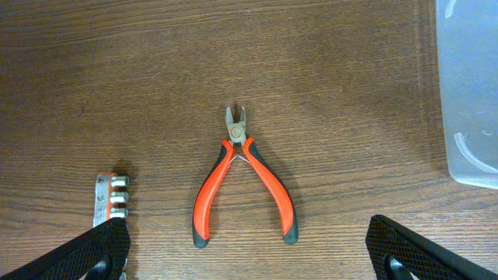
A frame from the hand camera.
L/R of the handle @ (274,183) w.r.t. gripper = right
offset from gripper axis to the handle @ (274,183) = 2 centimetres right; 4 centimetres down
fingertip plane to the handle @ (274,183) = 8 centimetres
